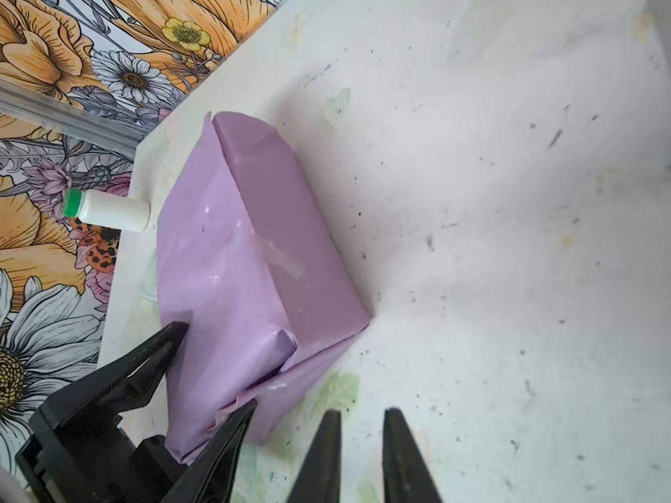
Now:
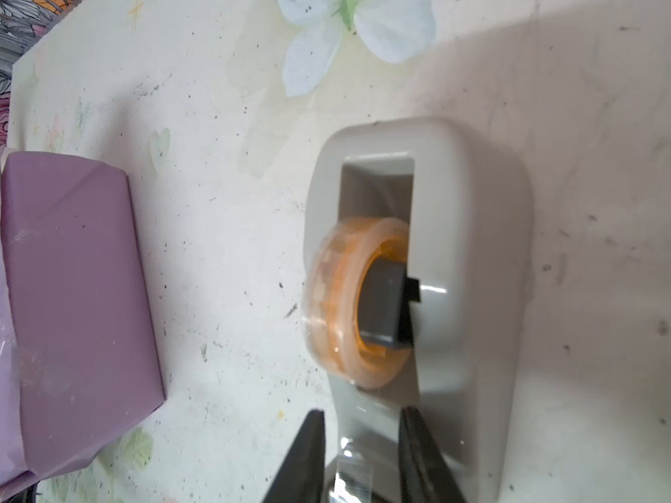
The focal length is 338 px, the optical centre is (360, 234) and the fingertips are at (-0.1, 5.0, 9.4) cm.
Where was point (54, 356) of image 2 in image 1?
[285, 247]
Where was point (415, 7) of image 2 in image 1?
out of view
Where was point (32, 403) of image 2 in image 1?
[280, 277]
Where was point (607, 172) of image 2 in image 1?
out of view
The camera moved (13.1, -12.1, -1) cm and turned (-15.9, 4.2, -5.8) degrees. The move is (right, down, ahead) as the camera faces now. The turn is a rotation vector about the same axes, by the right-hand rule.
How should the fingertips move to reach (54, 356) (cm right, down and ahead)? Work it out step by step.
Same point in image 1: (285, 247)
Lens distortion: small
Corrected for the turn = (285, 247) rotated by (15.9, -4.2, 5.8) degrees = (259, 142)
Parallax in y = 142 - 356 = -214 px
Pixels from centre = 142 - 234 = -92 px
Depth = (focal length * move down - pixels from centre * move ahead) / parallax = (338 * (-12.1) - (-92) * (-1)) / (-214) = (-4089.8 - 92) / (-214) = -4181.8 / (-214) = 19.5 cm
Right of the camera ≈ -17.8 cm
Down from the camera ≈ 6.5 cm
Offset = (right, down, depth) - fingertips = (-17.8, 6.5, 19.5) - (-0.1, 5.0, 9.4) = (-17.7, 1.5, 10.1) cm
Between the fingers? no
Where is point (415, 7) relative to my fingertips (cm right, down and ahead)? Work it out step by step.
Same point in image 1: out of view, so can't triangulate
Depth ≈ 13.9 cm
Right of the camera ≈ 2.3 cm
Down from the camera ≈ -8.8 cm
Offset = (right, down, depth) - fingertips = (2.3, -8.8, 13.9) - (-0.1, 5.0, 9.4) = (2.4, -13.8, 4.5) cm
Between the fingers? no
